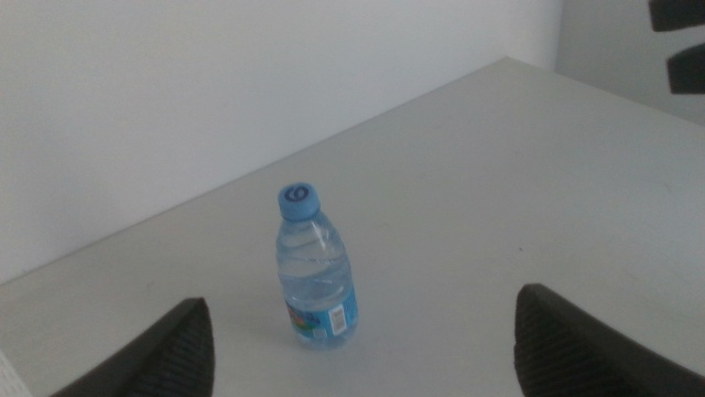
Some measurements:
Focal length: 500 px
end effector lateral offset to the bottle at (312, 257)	4 cm to the left
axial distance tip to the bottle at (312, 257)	25 cm
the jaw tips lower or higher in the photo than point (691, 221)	lower
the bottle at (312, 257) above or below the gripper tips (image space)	above
